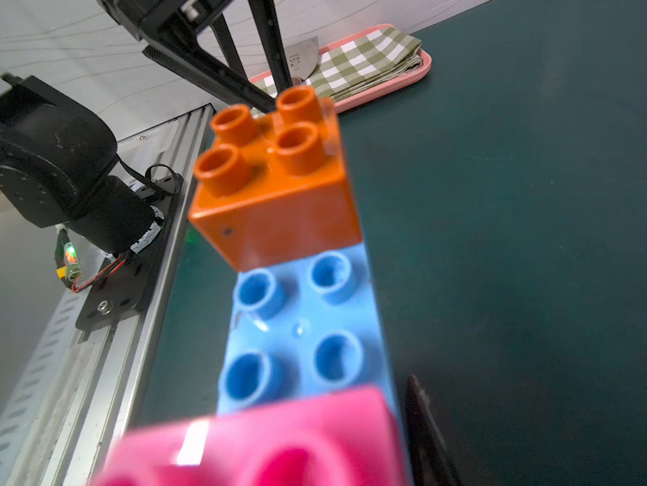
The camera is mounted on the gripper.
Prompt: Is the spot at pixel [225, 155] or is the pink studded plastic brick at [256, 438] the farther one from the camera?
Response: the spot at pixel [225, 155]

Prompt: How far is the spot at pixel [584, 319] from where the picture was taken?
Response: 16 centimeters

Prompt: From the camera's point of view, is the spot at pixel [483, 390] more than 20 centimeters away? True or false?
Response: false

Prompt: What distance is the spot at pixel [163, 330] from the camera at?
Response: 25 centimeters

